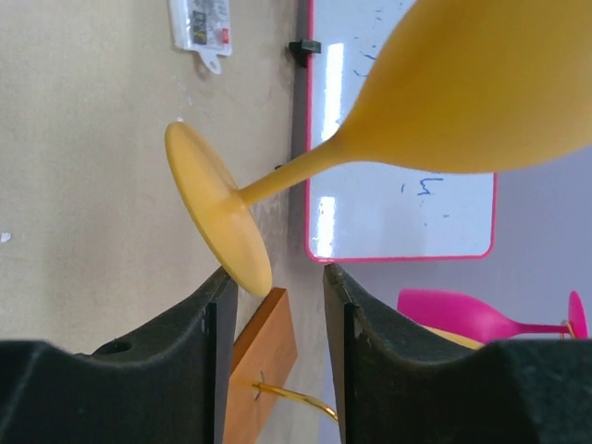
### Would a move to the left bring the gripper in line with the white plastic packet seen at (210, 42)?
yes

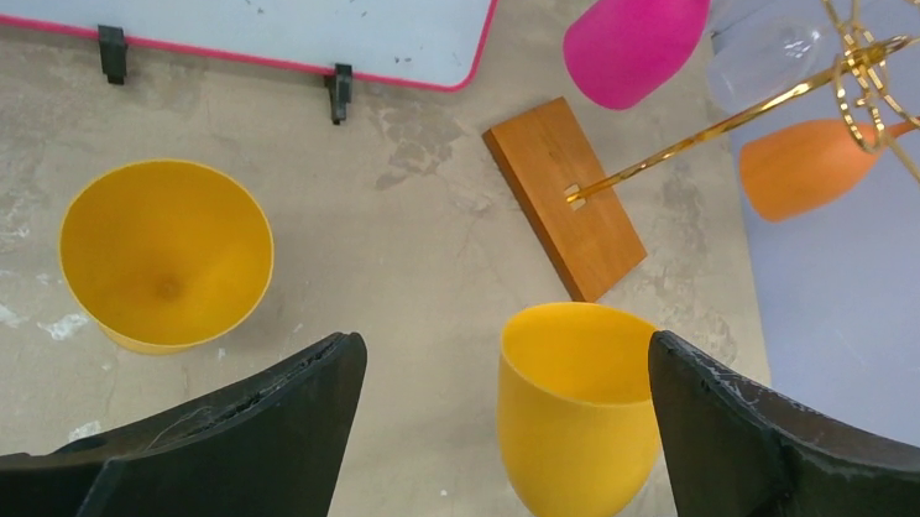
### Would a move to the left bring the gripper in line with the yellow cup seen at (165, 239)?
yes

